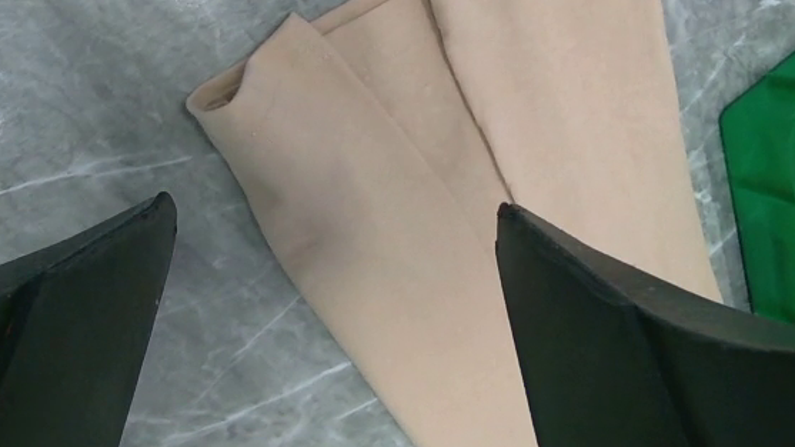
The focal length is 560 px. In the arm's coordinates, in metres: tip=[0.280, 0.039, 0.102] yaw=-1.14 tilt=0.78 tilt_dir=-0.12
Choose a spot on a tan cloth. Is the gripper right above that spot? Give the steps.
Tan cloth: pixel (503, 70)
Going straight down, the gripper lands at: (240, 141)
Offset right in the image ≈ 0.130 m
Offset up in the image ≈ 0.024 m
Image right, in the arm's axes = (cos(yaw), sin(yaw)) = (cos(-1.14), sin(-1.14)) = (0.418, -0.909)
Image up, in the arm's axes = (-sin(yaw), cos(yaw)) = (0.909, 0.418)
Move = offset right × image right + offset up × image up = 0.130 × (0.418, -0.909) + 0.024 × (0.909, 0.418) = (0.076, -0.108) m
Goal = tip + move = (0.280, 0.039) + (0.076, -0.108) = (0.356, -0.069) m
Length of the move = √(0.076² + (-0.108)²) = 0.132 m
Lined up (within 0.02 m)? 0.132 ≥ 0.02, so no
